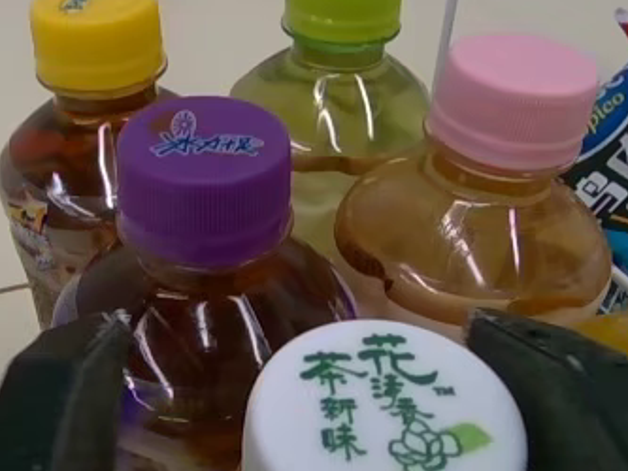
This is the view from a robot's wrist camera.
(1) Camera-to-orange bottle located at [383, 470] range in cm?
Solution: 7.3 cm
(2) Camera-to-point at [106, 415] range in cm?
Solution: 9.0 cm
(3) Camera-to-point at [619, 198] range in cm?
Solution: 26.7 cm
